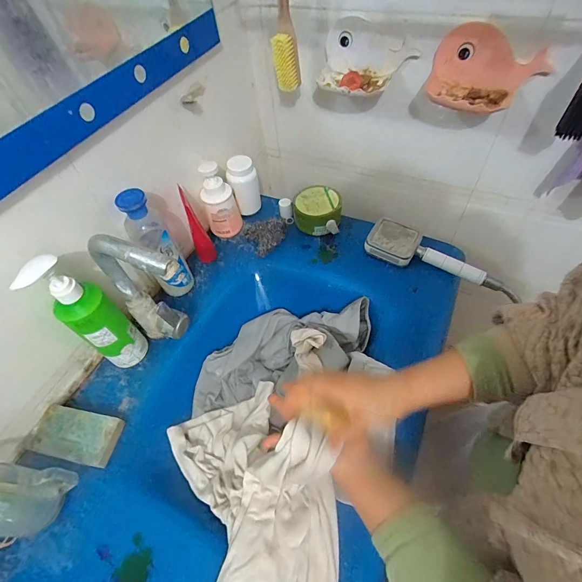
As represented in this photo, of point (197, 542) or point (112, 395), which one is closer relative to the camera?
point (197, 542)

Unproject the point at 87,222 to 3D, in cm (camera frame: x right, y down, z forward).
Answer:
(-29.4, -9.8, 48.4)

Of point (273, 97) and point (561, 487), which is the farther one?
point (273, 97)

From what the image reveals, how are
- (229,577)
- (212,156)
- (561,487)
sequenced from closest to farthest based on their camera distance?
(561,487)
(229,577)
(212,156)

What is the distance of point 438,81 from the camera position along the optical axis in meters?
0.55

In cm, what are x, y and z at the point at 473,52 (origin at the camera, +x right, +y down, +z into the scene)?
(26.9, -35.3, 49.7)

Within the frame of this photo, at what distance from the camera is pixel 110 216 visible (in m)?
0.50

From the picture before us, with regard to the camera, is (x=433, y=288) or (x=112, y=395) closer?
(x=112, y=395)

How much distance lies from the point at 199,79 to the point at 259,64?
16.5 centimetres

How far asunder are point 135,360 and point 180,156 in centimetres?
36.5

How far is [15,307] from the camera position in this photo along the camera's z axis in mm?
448

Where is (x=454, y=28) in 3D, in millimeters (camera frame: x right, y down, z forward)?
(239, -383, 490)

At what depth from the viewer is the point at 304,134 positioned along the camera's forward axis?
743 millimetres

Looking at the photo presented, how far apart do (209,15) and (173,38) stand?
0.302 feet

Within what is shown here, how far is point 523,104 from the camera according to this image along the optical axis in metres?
0.52

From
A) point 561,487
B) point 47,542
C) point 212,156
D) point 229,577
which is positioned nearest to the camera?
point 561,487

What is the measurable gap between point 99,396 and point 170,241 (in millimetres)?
276

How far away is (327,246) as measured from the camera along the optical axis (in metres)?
0.69

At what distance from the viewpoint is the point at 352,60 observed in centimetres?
58.6

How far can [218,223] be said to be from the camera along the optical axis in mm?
690

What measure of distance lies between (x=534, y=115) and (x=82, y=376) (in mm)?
838

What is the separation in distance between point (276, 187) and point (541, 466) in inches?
29.86

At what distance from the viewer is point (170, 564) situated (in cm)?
42.8
